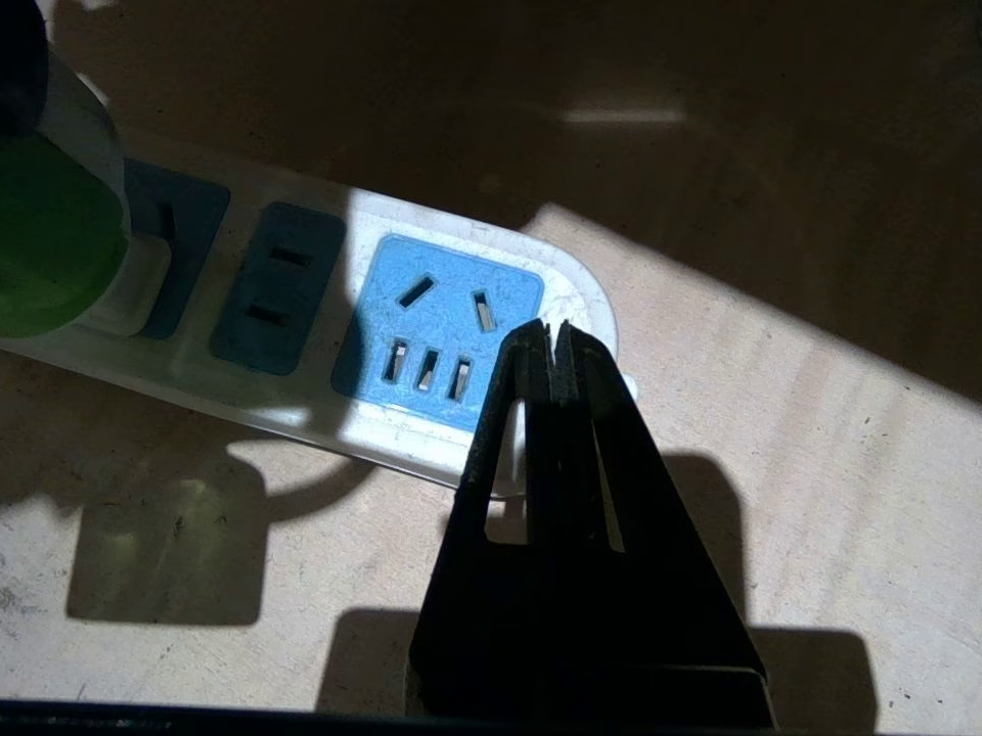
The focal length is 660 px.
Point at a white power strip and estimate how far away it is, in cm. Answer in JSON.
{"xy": [169, 369], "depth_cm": 12.5}
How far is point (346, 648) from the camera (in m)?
0.13
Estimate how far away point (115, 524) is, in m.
0.14
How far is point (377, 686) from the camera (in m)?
0.12
